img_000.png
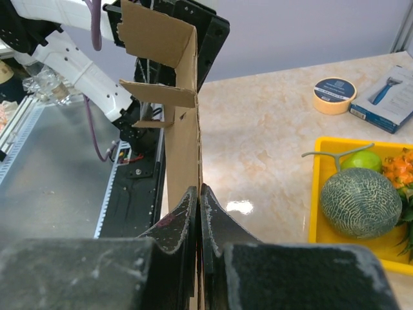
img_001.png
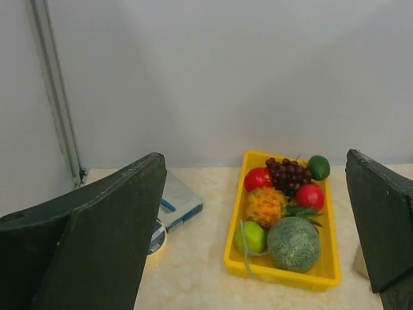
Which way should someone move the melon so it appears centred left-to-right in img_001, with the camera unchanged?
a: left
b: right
a

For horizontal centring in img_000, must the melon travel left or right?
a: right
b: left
b

